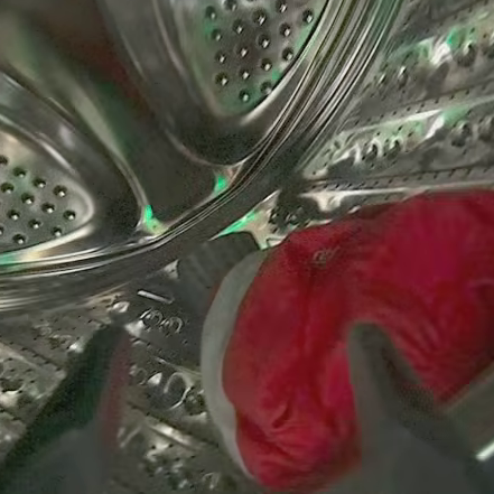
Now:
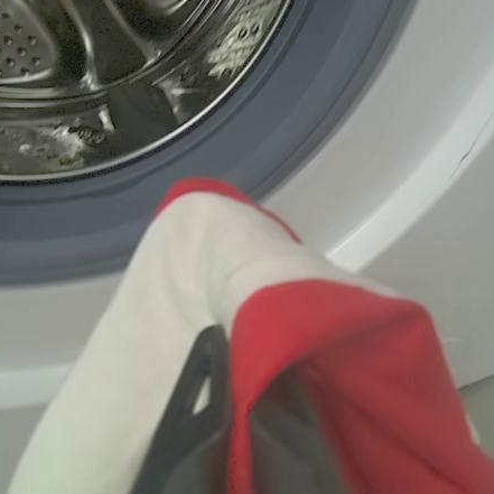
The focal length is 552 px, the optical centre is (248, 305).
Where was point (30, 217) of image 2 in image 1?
out of view
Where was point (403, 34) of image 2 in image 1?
out of view
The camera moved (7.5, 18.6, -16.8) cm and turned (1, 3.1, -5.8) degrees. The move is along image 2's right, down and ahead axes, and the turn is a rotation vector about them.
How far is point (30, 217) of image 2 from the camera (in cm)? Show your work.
In image 1: out of view, so can't triangulate
Estimated depth: about 30.4 cm
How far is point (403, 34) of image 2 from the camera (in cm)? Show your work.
In image 1: out of view, so can't triangulate
Estimated depth: about 26.0 cm
